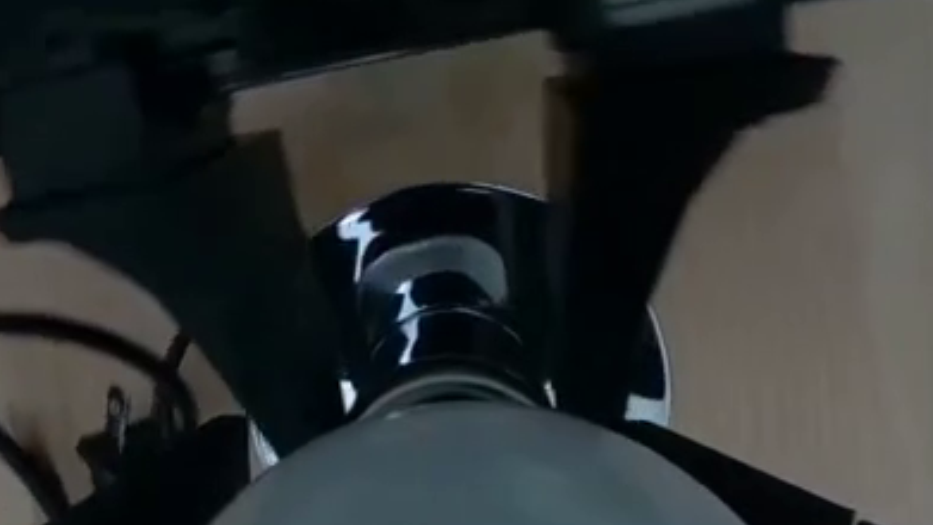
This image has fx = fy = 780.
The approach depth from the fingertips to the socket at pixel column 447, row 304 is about 2.4 in.
